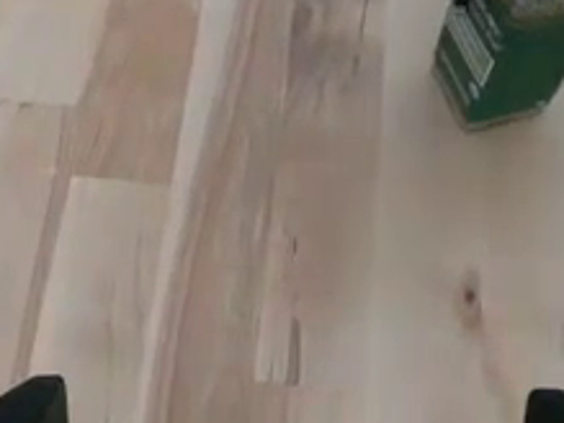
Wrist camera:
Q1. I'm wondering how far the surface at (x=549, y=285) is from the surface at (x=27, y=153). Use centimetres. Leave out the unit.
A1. 22.8

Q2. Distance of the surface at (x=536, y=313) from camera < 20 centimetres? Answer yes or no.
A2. No

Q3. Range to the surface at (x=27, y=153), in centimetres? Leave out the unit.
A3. 36.4

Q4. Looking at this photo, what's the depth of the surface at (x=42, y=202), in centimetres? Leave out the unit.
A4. 35.4

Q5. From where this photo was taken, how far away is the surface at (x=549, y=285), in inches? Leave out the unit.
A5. 13.6

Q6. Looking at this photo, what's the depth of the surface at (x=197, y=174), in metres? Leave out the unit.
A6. 0.363

